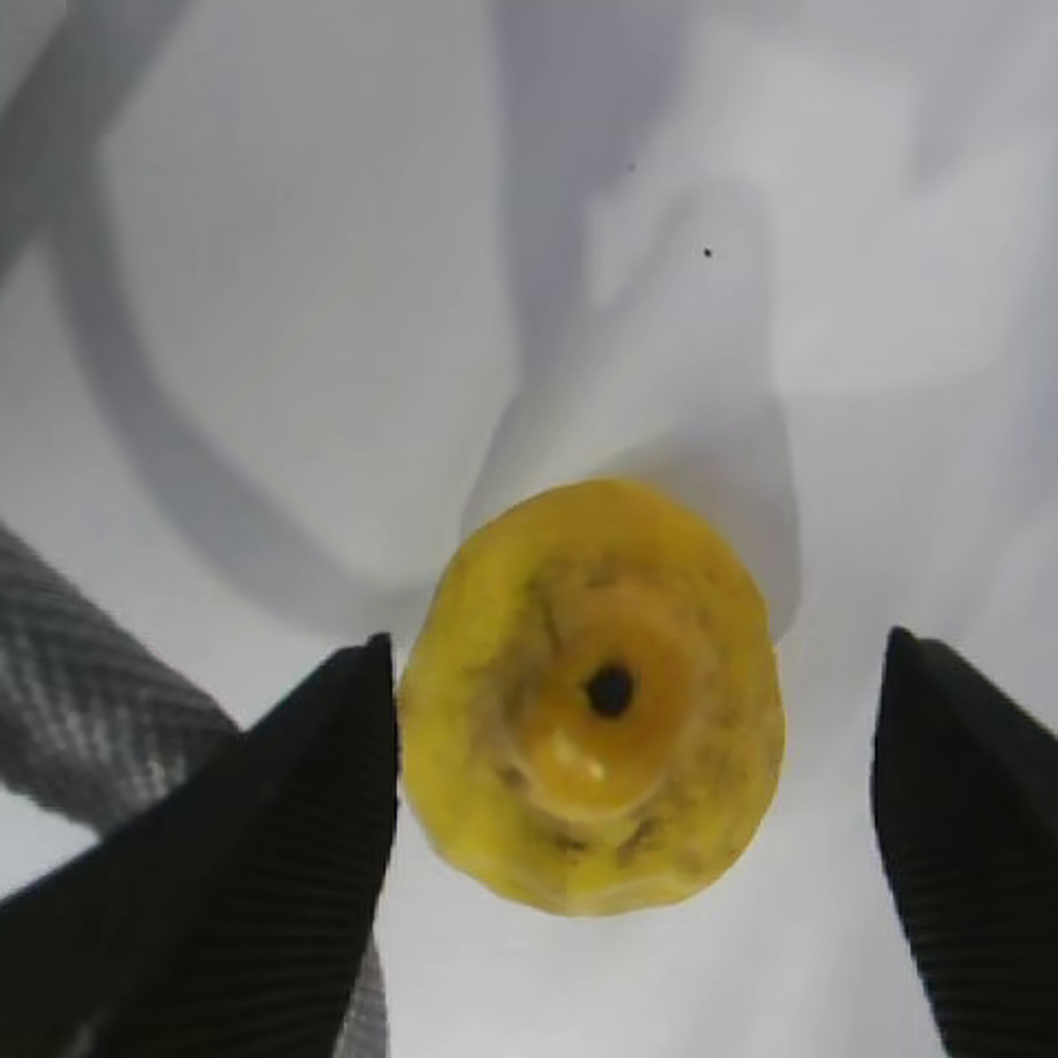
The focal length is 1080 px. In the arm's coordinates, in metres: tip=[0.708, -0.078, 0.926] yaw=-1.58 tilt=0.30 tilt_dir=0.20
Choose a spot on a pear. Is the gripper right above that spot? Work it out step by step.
Pear: at (594, 695)
Where the gripper would land: (640, 646)
Gap right in the image ≈ -0.006 m
Gap up in the image ≈ -0.006 m
Image right, in the arm's axes = (cos(yaw), sin(yaw)) = (cos(-1.58), sin(-1.58)) = (-0.009, -1.000)
Image up, in the arm's axes = (-sin(yaw), cos(yaw)) = (1.000, -0.009)
Move = gap right × image right + gap up × image up = -0.006 × (-0.009, -1.000) + (-0.006) × (1.000, -0.009) = (-0.006, 0.006) m
Target = tip + move = (0.708, -0.078) + (-0.006, 0.006) = (0.702, -0.072) m
Length of the move = √((-0.006)² + 0.006²) = 0.008 m
Lined up (within 0.02 m)? 0.008 < 0.02, so yes
